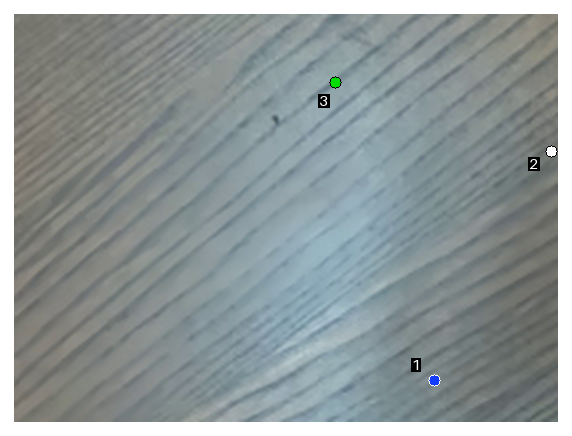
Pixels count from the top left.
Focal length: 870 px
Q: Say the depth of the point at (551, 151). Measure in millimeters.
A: 374 millimeters
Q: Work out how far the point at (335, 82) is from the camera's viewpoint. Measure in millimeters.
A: 391 millimeters
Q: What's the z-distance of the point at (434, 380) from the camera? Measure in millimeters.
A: 381 millimeters
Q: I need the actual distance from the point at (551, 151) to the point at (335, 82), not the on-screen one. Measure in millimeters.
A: 100 millimeters
